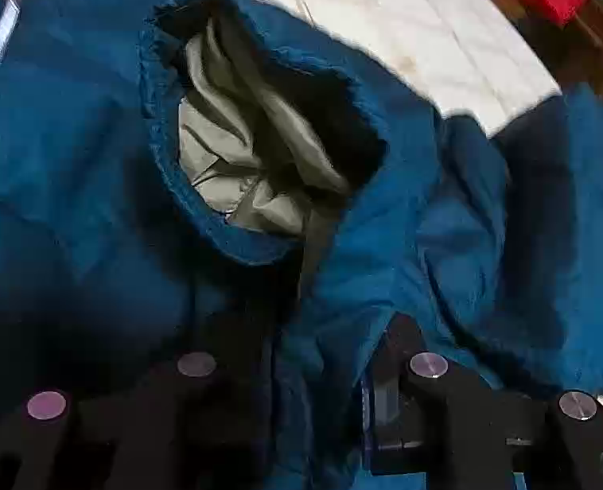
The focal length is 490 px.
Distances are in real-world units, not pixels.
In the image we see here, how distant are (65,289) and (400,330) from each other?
101 mm

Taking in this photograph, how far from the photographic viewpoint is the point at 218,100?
0.126m

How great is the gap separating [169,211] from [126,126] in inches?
1.78

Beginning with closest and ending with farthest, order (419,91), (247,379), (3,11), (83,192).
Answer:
1. (247,379)
2. (83,192)
3. (3,11)
4. (419,91)

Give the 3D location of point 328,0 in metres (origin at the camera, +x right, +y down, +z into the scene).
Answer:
(0.025, -0.220, 0.405)

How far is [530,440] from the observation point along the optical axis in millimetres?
68

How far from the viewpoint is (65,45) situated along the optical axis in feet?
0.681

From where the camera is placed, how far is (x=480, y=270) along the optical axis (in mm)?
254

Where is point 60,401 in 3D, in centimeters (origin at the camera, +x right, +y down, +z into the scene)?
(-3.8, 2.6, 6.9)

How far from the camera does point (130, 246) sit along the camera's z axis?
154 mm

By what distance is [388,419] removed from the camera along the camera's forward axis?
7.5 cm

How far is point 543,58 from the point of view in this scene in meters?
0.995

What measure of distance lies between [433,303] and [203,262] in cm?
13.5

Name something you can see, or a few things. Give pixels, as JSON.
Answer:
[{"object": "open cuff", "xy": [267, 146]}]

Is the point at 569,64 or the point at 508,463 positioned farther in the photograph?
the point at 569,64

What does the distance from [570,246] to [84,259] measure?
22.3cm

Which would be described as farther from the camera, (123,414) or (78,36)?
(78,36)

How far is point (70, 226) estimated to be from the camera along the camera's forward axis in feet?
0.488
